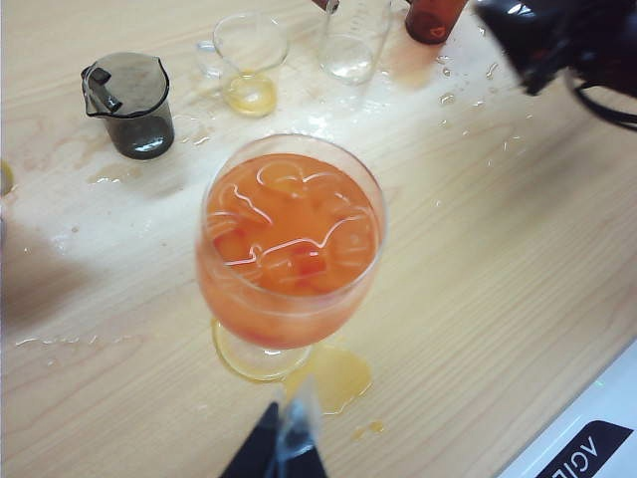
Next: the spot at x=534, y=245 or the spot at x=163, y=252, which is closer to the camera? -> spot at x=163, y=252
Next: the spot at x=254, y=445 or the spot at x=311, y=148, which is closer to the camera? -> spot at x=254, y=445
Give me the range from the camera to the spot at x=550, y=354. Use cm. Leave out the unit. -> 36.7
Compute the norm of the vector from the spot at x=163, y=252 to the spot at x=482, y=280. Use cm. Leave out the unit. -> 26.0
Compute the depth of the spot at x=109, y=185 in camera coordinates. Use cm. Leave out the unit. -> 36.1
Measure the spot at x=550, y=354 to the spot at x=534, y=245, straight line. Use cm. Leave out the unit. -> 9.5
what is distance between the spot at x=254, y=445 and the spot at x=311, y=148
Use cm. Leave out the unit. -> 33.7
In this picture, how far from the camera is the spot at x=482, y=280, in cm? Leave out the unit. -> 38.3
